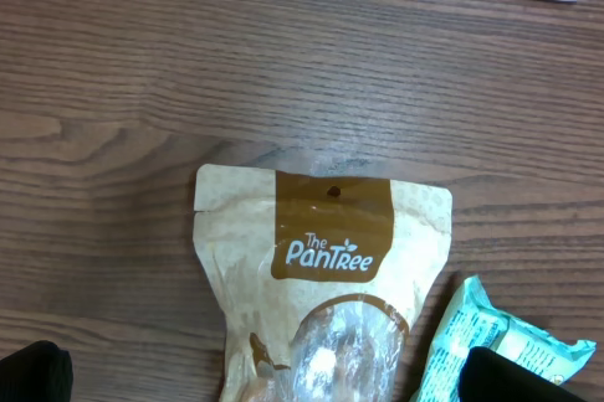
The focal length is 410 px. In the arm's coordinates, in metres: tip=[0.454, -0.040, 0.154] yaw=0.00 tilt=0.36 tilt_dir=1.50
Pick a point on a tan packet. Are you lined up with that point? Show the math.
Tan packet: at (323, 248)
Spot straight below the gripper: (251, 267)
Gap right in the picture ≈ 0.039 m
Gap up in the picture ≈ 0.009 m
Picture right, in the arm's axes = (cos(yaw), sin(yaw)) = (cos(0.00), sin(0.00)) = (1.000, 0.000)
Picture up, in the arm's axes = (-sin(yaw), cos(yaw)) = (0.000, 1.000)
Move = gap right * picture right + gap up * picture up = 0.039 * (1.000, 0.000) + 0.009 * (0.000, 1.000) = (0.039, 0.009) m
Target = tip + move = (0.454, -0.040) + (0.039, 0.009) = (0.493, -0.031) m
Distance to move = sqrt(0.039^2 + 0.009^2) = 0.040 m
Lined up (within 0.02 m)? 0.040 >= 0.02, so no
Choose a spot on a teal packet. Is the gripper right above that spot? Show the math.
Teal packet: at (475, 324)
Spot straight below the gripper: (251, 267)
Gap right in the picture ≈ 0.130 m
Gap up in the picture ≈ -0.036 m
Picture right, in the arm's axes = (cos(yaw), sin(yaw)) = (cos(0.00), sin(0.00)) = (1.000, 0.000)
Picture up, in the arm's axes = (-sin(yaw), cos(yaw)) = (0.000, 1.000)
Move = gap right * picture right + gap up * picture up = 0.130 * (1.000, 0.000) + (-0.036) * (0.000, 1.000) = (0.130, -0.036) m
Target = tip + move = (0.454, -0.040) + (0.130, -0.036) = (0.584, -0.076) m
Distance to move = sqrt(0.130^2 + (-0.036)^2) = 0.135 m
Lined up (within 0.02 m)? 0.135 >= 0.02, so no
